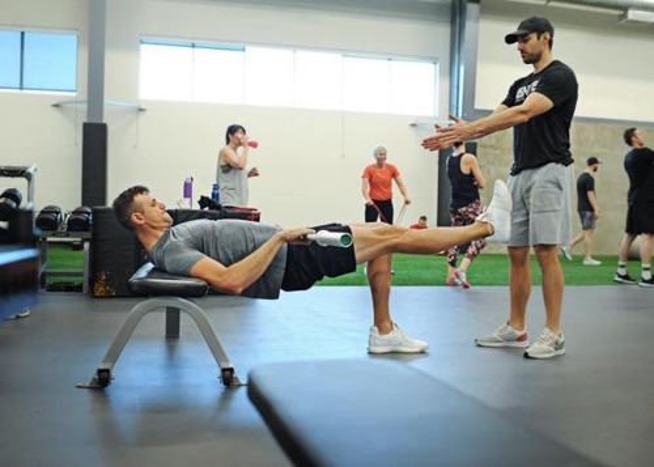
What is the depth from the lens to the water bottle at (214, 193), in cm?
543.4
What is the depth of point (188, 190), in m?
5.359
